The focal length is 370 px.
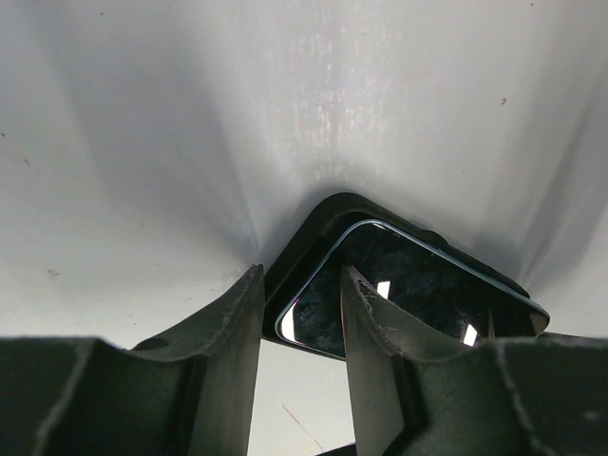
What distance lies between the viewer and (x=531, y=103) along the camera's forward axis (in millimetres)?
148

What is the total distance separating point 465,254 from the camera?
177 mm

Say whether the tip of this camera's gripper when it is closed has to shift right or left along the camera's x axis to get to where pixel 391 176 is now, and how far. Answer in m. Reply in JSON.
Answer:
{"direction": "right", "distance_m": 0.036}

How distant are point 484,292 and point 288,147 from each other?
0.393ft

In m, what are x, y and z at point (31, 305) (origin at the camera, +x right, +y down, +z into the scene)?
(-0.100, 0.030, 0.134)

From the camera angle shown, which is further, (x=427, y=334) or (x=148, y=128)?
(x=148, y=128)

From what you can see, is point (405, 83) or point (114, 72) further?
point (405, 83)

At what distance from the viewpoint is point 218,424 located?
7.0 centimetres

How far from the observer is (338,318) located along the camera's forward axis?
15.9cm

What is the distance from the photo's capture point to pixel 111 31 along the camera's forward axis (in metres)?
0.10

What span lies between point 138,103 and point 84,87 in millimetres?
14

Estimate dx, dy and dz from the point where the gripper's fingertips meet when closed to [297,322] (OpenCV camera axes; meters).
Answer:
(-0.001, 0.023, 0.003)

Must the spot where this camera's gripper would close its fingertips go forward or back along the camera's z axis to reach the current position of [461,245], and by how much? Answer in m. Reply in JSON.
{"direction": "forward", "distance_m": 0.030}

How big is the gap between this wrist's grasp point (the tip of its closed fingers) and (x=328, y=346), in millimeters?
42

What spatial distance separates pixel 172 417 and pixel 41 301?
0.11m

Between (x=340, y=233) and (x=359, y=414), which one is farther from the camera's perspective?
(x=340, y=233)

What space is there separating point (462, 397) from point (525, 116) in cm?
14.5

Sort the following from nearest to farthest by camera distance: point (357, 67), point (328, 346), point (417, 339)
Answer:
1. point (417, 339)
2. point (357, 67)
3. point (328, 346)

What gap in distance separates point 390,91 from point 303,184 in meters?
0.04

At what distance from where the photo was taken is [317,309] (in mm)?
152

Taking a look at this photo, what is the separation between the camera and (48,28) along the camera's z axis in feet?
0.31

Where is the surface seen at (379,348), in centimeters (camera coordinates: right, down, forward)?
(1.5, 2.5, 7.3)

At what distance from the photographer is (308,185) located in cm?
13.9

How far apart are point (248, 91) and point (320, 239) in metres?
0.06

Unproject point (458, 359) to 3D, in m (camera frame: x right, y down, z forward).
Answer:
(0.017, 0.015, 0.041)

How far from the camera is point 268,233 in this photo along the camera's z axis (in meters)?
0.14

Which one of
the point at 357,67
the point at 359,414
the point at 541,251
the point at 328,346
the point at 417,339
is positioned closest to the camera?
the point at 417,339
